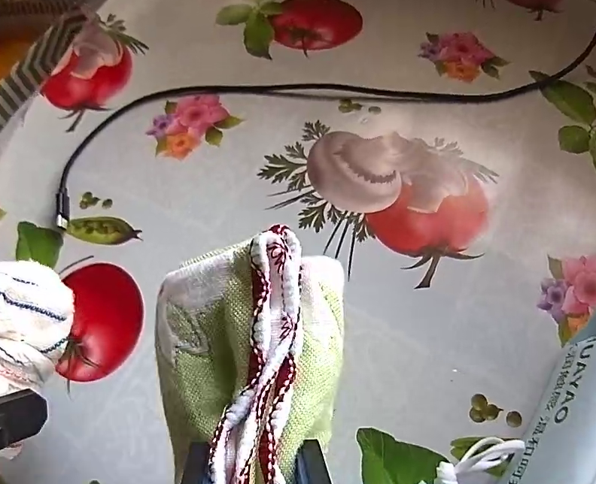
the point at (500, 94) depth (cm) = 26.1
viewer distance to the point at (503, 71) (cm) = 27.4
distance the point at (41, 418) to the point at (427, 434) (cm) = 16.0
nearer item, the point at (481, 373) vs the point at (41, 418) = point at (41, 418)
